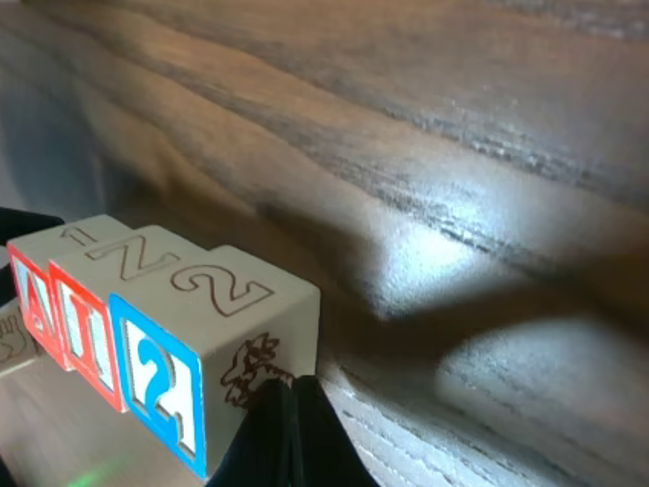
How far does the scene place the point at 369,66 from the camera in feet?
0.254

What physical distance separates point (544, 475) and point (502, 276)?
33 millimetres

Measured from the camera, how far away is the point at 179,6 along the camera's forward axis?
10.1 centimetres

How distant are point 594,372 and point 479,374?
0.055 ft

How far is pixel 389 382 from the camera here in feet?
0.311

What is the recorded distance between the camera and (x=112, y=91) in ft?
0.420

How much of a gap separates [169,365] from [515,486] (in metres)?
0.061

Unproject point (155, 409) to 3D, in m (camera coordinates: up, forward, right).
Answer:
(-0.032, 0.094, -0.033)

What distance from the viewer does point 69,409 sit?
0.806ft

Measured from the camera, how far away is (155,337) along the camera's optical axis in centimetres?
8.6

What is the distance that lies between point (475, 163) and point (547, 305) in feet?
0.072

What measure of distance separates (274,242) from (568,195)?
2.24 inches

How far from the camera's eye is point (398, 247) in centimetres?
8.4

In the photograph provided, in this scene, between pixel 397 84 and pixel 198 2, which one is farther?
pixel 198 2

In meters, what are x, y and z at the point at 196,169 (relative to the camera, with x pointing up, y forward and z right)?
(0.017, 0.114, -0.030)

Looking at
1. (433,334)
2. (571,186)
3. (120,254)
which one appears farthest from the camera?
(120,254)

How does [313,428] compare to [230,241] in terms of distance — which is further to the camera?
[230,241]

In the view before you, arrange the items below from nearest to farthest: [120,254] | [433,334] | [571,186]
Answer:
[571,186] → [433,334] → [120,254]

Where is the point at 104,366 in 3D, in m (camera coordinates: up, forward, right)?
(-0.027, 0.106, -0.048)

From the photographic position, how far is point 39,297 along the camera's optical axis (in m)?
0.123

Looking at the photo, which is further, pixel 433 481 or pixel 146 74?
pixel 146 74

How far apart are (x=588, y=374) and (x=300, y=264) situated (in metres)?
0.053

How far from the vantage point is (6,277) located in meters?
0.145
